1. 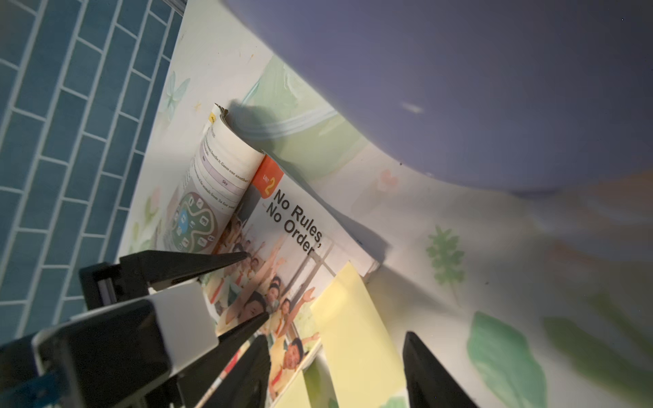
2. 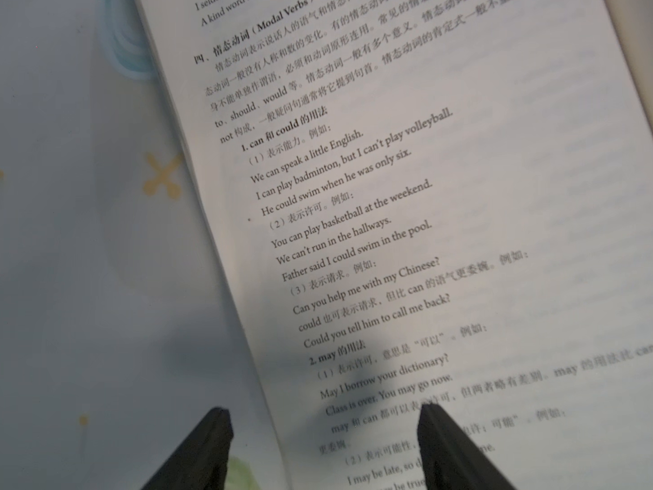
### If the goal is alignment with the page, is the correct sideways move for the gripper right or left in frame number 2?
right

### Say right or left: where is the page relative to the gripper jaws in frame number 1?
left

